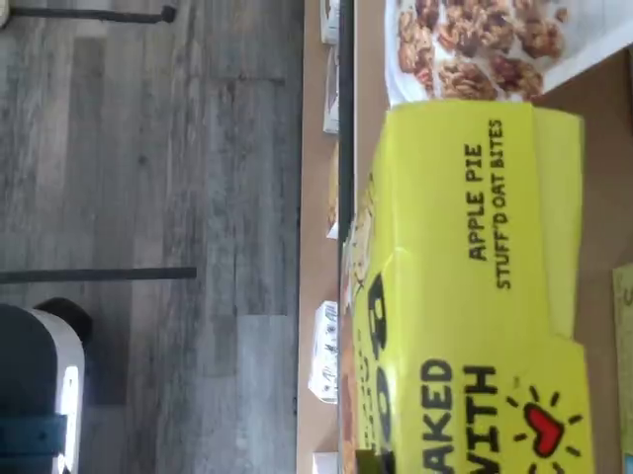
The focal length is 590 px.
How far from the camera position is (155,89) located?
105.8 centimetres

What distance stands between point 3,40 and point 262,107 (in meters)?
0.47

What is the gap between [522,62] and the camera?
0.22 meters

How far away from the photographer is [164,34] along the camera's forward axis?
3.544 ft

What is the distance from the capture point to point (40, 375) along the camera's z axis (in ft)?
2.08

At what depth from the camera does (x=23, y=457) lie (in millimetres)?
601

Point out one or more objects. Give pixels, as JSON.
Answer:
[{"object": "green box", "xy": [465, 296]}]

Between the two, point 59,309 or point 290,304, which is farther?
point 290,304

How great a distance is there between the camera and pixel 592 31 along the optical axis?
0.19 meters

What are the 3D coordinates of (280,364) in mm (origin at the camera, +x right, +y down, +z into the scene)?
(-74, 194, 989)

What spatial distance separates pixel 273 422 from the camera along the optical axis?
0.97m

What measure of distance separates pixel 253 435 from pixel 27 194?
1.808 feet

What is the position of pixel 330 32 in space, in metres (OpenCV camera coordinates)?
(0.009, -0.344, 0.953)

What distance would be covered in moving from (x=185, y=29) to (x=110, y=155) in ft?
0.89

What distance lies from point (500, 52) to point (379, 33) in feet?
0.34

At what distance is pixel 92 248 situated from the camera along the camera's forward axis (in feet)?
3.27

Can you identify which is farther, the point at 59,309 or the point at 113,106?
the point at 113,106
